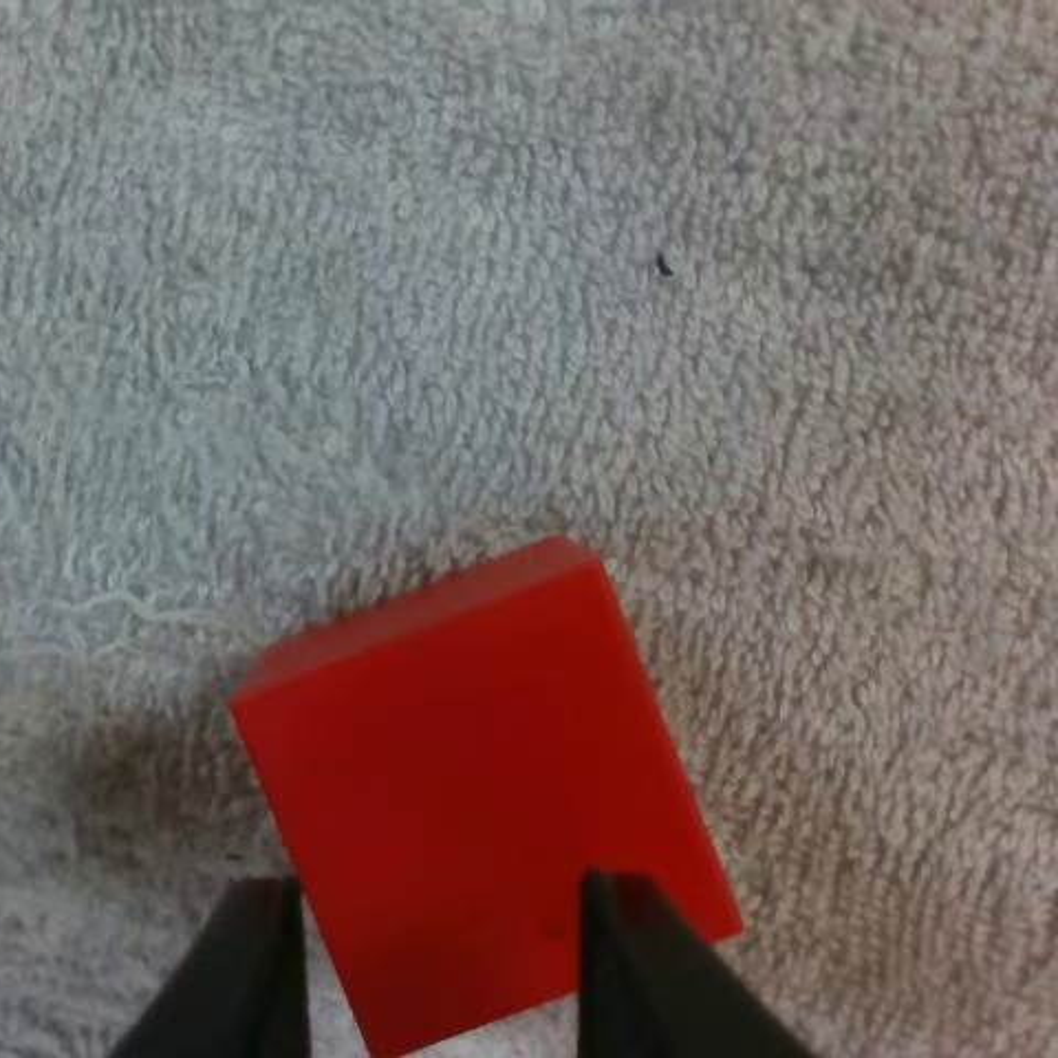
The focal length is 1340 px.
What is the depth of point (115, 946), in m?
0.173
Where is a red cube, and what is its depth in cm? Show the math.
Position in the image: (457, 743)
Edges: (402, 597), (558, 996)
Apparent span = sqrt((558 - 402)^2 + (996 - 597)^2) = 428 px
Physical span: about 4.6 cm
Depth = focal length * physical span / apparent span = 1340 * 4.6 / 428 = 14.4 cm
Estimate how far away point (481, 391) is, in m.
0.164
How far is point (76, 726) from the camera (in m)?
0.170
